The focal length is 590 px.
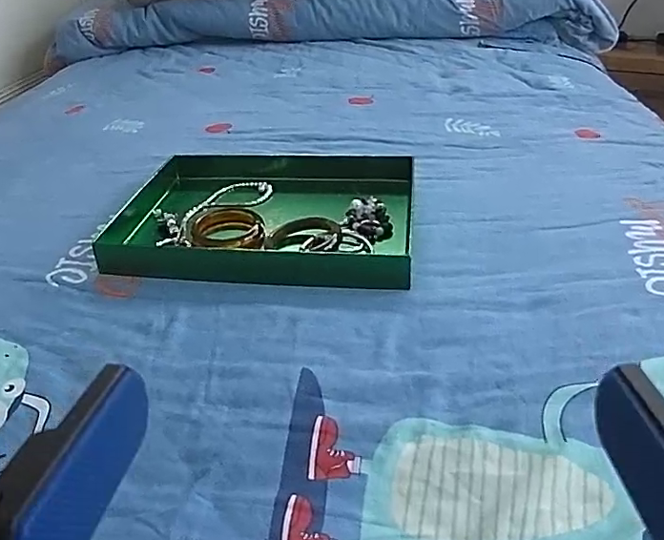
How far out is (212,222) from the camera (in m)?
0.61

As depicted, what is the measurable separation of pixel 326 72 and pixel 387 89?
6.90 inches

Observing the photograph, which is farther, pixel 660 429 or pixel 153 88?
pixel 153 88

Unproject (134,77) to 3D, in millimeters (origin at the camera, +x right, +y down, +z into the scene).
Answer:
(-463, -430, 1244)

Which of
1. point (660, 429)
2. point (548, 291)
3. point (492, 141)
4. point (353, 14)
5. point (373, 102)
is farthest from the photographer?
point (353, 14)

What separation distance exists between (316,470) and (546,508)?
0.467 ft

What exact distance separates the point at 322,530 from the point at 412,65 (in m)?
1.09

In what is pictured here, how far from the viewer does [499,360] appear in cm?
42.2

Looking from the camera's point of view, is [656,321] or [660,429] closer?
[660,429]

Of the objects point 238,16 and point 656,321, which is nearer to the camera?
point 656,321

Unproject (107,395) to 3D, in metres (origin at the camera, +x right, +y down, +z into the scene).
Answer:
(-0.044, 0.025, 0.107)

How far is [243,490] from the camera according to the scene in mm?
344

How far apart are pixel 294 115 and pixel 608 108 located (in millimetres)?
567

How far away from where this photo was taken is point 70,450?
89 millimetres

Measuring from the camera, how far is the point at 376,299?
497 millimetres

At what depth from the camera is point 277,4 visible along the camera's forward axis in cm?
142.5

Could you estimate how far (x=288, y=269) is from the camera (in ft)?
1.68

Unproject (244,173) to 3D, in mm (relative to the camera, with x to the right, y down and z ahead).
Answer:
(-108, -117, 706)

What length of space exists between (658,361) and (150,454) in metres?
0.37

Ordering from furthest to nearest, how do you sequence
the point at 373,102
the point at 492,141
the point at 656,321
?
the point at 373,102 → the point at 492,141 → the point at 656,321

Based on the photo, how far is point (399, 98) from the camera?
100.5cm

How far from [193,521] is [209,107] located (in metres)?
0.81

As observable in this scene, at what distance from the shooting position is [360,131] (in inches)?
33.35
